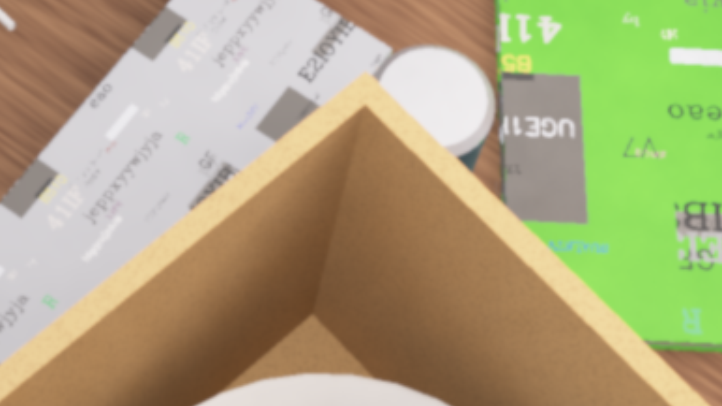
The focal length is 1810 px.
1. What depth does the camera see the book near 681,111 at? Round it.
90 centimeters
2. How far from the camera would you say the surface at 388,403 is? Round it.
71 centimeters
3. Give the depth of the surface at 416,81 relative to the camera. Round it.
75 centimeters
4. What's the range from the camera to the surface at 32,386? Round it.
60 centimeters
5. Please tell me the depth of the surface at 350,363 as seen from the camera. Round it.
84 centimeters
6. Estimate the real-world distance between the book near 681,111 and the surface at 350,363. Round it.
21 centimeters
